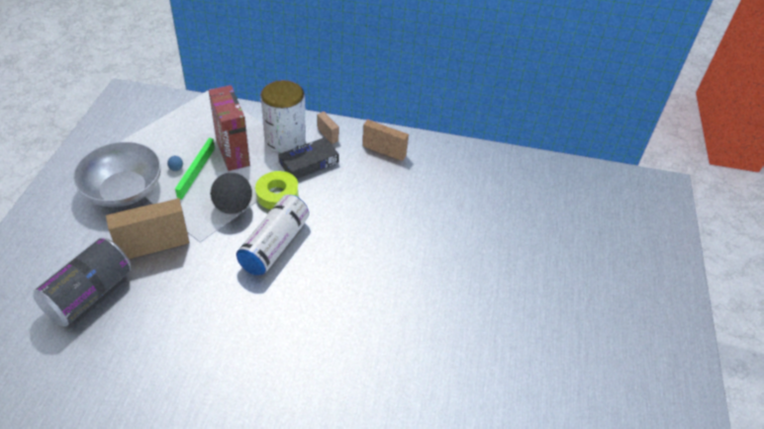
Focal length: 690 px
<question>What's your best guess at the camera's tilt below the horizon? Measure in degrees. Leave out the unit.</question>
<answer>48</answer>
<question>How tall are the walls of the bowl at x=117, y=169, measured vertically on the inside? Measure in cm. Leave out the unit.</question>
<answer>3.9</answer>
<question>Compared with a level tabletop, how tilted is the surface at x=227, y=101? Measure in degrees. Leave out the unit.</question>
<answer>0</answer>
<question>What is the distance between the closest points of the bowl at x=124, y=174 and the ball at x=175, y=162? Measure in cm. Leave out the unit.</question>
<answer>1.8</answer>
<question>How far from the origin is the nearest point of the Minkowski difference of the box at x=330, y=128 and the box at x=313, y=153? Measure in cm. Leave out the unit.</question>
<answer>1.3</answer>
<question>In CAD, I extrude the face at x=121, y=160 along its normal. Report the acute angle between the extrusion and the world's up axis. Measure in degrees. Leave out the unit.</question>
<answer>41</answer>
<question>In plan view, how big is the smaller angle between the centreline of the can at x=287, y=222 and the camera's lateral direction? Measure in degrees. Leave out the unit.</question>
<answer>64</answer>
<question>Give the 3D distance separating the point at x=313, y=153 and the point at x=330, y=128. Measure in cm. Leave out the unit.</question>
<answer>6.3</answer>
